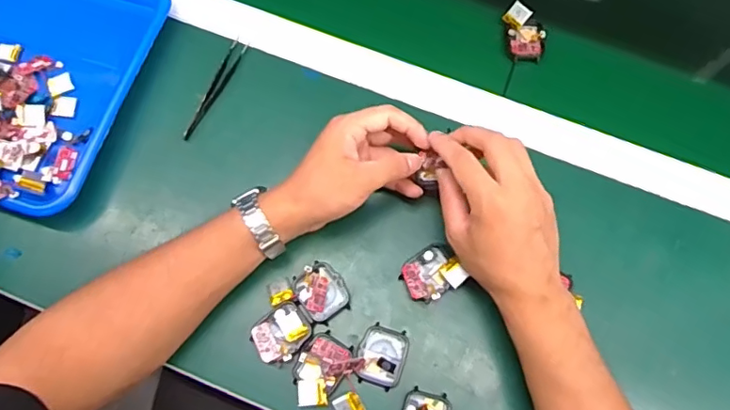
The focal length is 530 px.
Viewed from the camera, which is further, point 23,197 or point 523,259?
point 23,197

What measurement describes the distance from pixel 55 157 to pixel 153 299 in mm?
191

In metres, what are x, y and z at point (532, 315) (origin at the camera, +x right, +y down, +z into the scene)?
(0.119, 0.079, 0.380)

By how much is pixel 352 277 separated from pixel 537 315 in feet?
0.51

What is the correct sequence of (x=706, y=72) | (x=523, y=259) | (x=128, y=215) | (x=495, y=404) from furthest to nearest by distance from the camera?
(x=706, y=72) → (x=128, y=215) → (x=495, y=404) → (x=523, y=259)

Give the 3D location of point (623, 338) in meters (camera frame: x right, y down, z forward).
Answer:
(0.213, 0.110, 0.442)

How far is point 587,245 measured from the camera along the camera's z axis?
0.47 meters

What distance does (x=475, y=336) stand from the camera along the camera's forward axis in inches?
17.45

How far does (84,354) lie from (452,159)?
0.983 ft

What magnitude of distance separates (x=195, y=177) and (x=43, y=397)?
0.20 m

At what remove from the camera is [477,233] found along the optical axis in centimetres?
38.6

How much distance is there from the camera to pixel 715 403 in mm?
427

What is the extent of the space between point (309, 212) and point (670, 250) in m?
0.31

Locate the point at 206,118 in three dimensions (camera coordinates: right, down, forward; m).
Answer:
(-0.146, -0.079, 0.493)

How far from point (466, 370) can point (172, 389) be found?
38.5 centimetres

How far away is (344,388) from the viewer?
0.42 metres

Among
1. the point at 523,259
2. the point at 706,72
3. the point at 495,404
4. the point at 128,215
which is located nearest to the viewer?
the point at 523,259

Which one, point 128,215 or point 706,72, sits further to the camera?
point 706,72

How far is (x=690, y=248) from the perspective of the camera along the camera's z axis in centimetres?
46.6

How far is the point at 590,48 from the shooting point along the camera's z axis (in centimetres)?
80.4

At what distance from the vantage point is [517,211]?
1.218ft

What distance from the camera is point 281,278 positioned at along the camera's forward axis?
0.45 m
